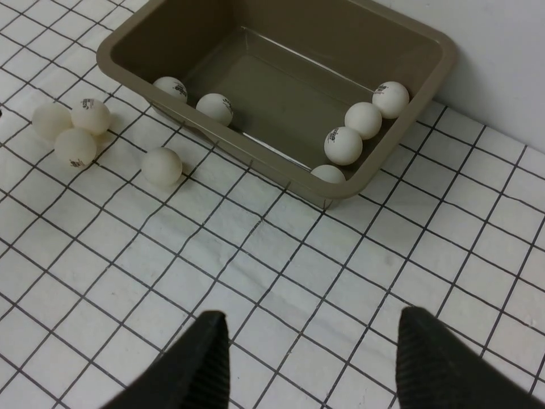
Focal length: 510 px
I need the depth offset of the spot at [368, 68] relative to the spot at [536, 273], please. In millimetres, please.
105 millimetres
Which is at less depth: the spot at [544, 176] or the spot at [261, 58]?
the spot at [544, 176]
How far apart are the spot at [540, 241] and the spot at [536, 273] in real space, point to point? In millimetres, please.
36 millimetres
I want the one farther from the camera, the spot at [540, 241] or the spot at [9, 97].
the spot at [9, 97]
